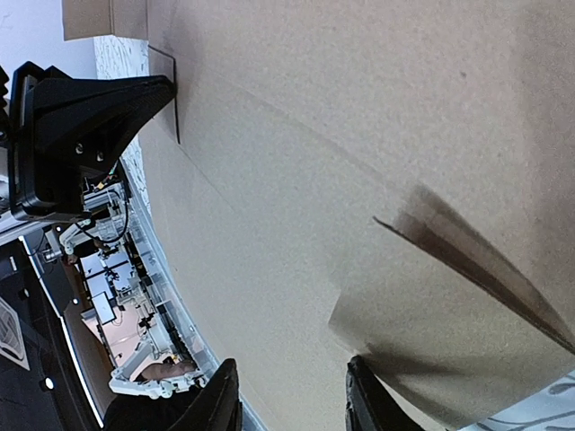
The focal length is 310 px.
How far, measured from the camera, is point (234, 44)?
10.0 centimetres

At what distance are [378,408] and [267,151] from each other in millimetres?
88

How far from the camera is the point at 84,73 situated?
573mm

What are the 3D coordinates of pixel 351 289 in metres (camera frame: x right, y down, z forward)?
(0.019, 0.023, 0.091)

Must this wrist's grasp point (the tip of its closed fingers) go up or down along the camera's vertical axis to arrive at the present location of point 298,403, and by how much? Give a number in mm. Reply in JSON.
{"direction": "down", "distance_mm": 77}

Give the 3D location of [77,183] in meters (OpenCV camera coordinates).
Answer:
(-0.133, -0.019, 0.162)

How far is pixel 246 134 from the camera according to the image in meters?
0.115

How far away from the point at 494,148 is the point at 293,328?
12.2cm

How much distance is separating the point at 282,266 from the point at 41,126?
14.6 centimetres

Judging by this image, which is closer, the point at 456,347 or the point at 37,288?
the point at 456,347

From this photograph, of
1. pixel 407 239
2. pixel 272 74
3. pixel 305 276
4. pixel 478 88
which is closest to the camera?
pixel 478 88

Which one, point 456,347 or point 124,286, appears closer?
point 456,347

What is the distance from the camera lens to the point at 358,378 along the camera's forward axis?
3.09 inches

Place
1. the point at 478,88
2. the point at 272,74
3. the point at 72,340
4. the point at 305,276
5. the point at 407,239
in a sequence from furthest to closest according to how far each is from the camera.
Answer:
the point at 72,340, the point at 305,276, the point at 272,74, the point at 407,239, the point at 478,88

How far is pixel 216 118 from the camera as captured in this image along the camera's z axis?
0.132 meters

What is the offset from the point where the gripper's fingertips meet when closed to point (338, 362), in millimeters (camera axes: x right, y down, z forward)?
(20, 10, 25)

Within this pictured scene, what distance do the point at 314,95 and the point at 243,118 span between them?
42 mm

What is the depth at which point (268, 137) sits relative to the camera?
10.4 centimetres

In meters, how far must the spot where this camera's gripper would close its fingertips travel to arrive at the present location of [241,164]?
0.084

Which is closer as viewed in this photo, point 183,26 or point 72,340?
point 183,26

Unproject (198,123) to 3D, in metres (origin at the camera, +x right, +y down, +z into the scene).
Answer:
(-0.047, -0.047, 0.150)

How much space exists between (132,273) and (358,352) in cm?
389.4

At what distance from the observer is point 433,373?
74 mm

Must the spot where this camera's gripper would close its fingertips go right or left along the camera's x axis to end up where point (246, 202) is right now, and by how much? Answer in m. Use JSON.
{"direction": "left", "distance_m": 0.020}

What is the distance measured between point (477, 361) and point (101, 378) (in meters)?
4.381

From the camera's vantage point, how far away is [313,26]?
0.228ft

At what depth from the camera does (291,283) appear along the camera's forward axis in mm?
127
